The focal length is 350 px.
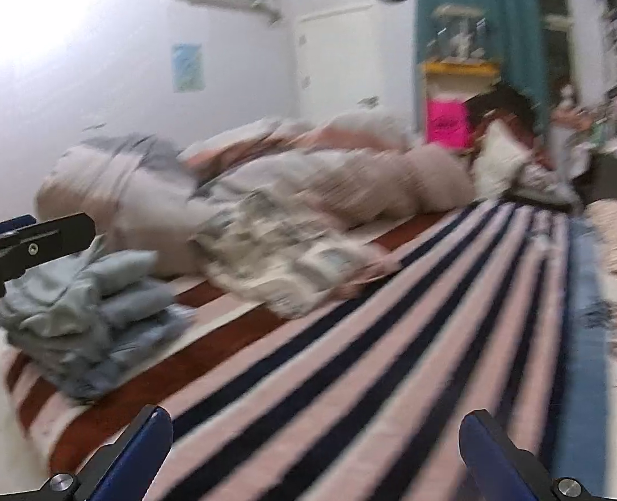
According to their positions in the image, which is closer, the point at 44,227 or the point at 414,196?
the point at 44,227

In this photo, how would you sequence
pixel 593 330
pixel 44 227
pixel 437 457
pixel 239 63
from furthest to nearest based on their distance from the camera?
pixel 239 63
pixel 593 330
pixel 437 457
pixel 44 227

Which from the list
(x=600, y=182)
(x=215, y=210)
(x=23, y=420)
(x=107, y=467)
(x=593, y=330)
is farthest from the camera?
(x=600, y=182)

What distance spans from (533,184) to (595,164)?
0.549 meters

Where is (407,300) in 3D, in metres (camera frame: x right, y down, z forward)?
(0.165, 0.081, 0.561)

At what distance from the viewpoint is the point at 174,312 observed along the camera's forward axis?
491 mm

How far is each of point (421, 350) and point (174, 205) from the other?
0.509 metres

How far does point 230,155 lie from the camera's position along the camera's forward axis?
0.853 m

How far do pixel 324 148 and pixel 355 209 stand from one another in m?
0.189

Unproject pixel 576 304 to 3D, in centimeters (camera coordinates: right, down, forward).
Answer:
(49.8, 7.6, 50.3)

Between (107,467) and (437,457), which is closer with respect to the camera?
(107,467)

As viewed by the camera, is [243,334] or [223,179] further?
[223,179]

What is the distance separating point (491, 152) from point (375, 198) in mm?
1299

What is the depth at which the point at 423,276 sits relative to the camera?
2.115 feet

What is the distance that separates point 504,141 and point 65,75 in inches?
106.90

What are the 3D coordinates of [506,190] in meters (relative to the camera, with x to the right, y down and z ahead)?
(1.096, -0.378, 1.720)

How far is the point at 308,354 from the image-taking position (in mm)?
438

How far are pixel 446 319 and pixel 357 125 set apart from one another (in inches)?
25.40

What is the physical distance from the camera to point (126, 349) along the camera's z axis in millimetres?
394

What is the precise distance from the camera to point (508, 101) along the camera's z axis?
1715 mm

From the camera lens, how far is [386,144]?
97.7 cm

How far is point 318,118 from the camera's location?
11.573ft

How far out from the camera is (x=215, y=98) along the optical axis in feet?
9.007
